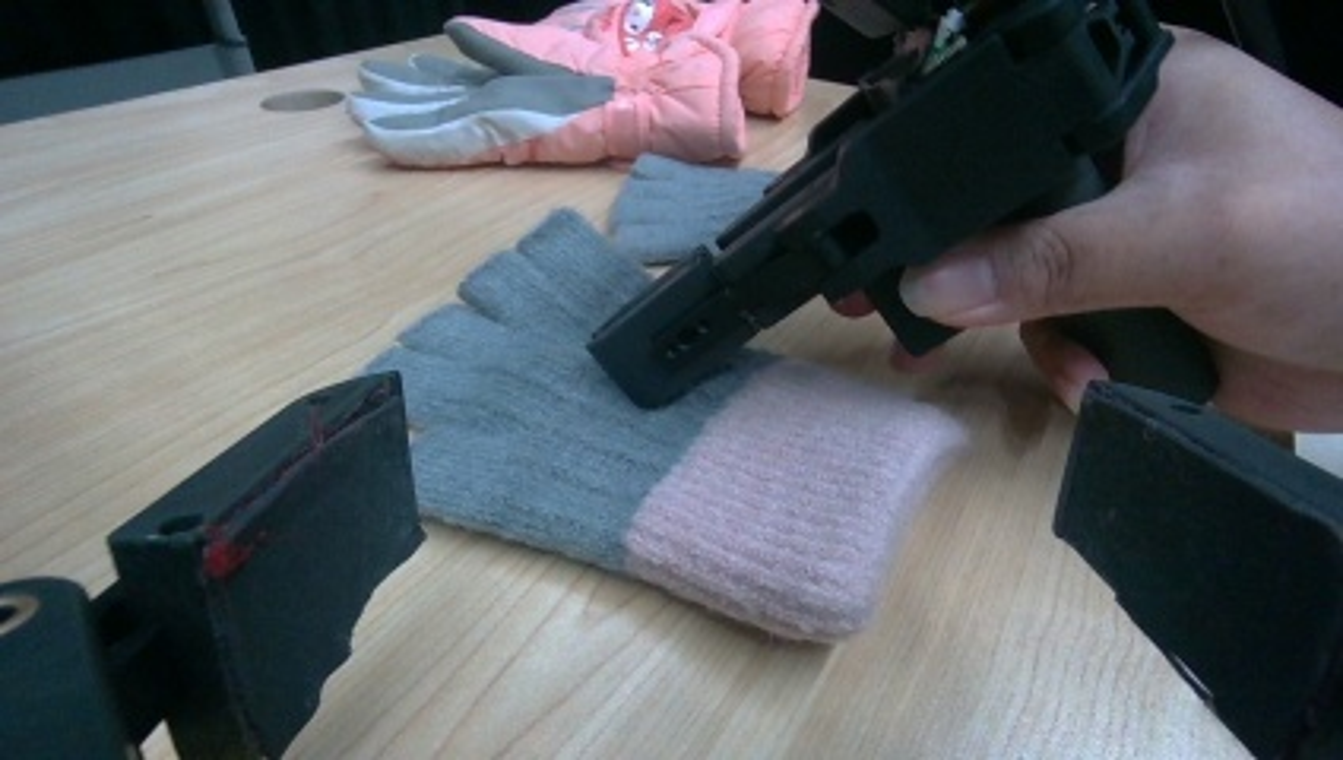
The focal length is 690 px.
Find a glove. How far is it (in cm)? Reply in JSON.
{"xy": [562, 102], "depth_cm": 33.3}
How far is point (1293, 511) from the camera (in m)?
0.06
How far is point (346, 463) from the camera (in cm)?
8.0
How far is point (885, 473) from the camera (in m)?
0.15
